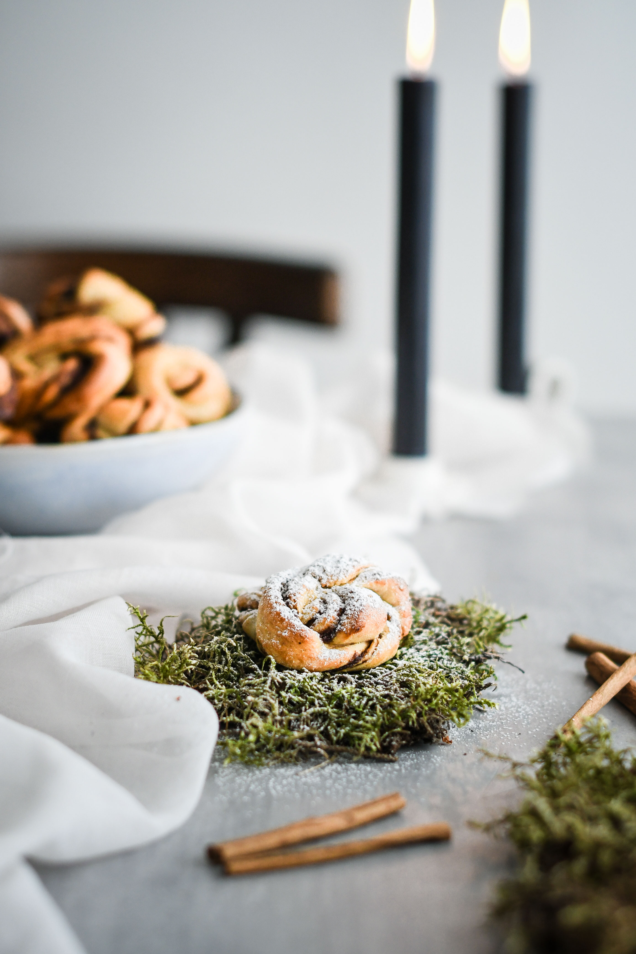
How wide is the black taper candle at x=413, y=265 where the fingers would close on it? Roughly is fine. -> Best guess: 22 mm.
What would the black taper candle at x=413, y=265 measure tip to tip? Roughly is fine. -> I'd say 257 mm.
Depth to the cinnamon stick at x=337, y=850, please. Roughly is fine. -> The camera is 408 mm from the cinnamon stick at x=337, y=850.
